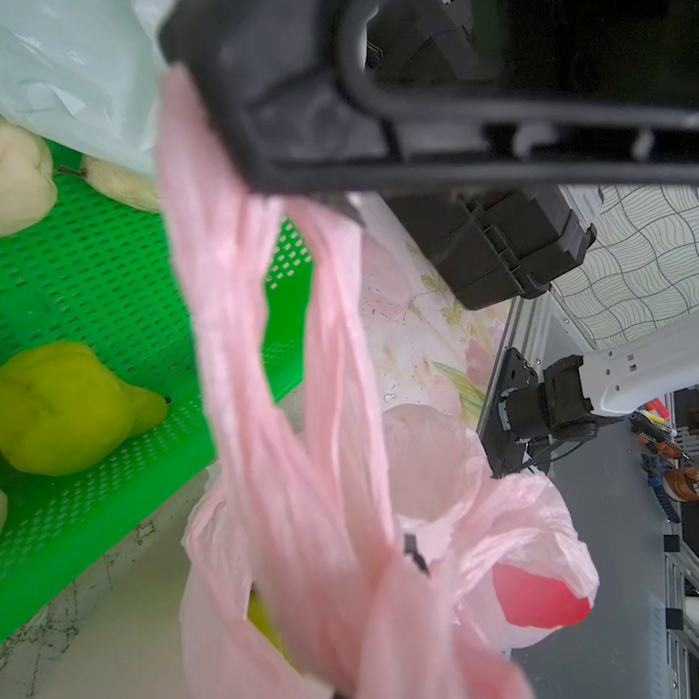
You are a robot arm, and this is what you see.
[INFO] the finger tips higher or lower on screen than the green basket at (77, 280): Lower
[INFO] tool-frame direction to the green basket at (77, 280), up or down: Down
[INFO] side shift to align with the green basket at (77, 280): Left: 227 mm
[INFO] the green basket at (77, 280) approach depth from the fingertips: 229 mm
